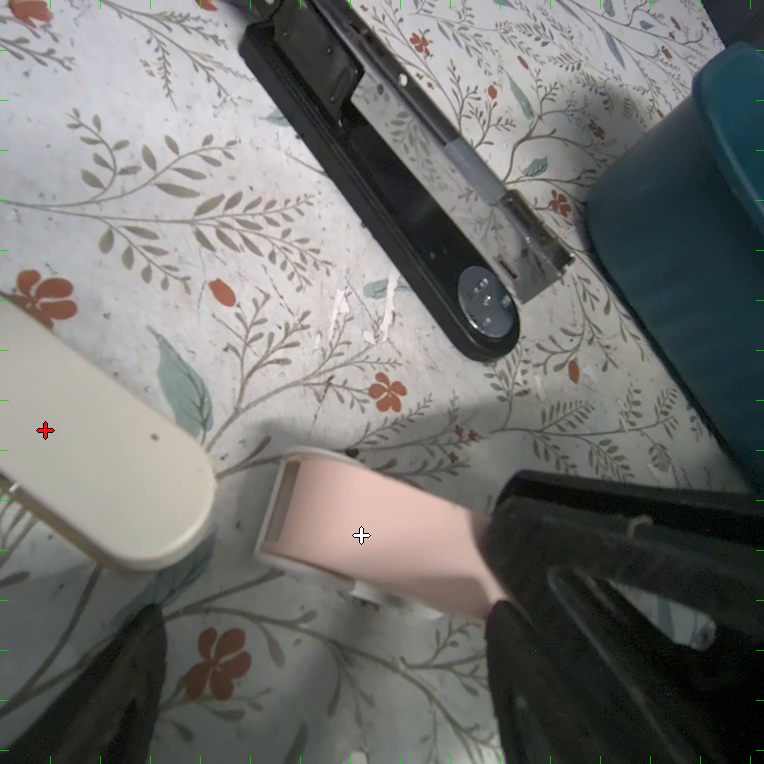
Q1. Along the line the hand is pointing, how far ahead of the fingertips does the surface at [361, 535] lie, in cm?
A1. 0.9 cm.

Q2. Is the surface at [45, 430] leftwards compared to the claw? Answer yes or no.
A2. Yes.

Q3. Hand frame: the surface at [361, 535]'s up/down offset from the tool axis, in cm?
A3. 1.7 cm up.

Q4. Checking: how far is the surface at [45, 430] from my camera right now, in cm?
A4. 7.2 cm.

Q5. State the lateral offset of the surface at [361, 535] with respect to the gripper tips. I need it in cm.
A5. 0.9 cm to the right.

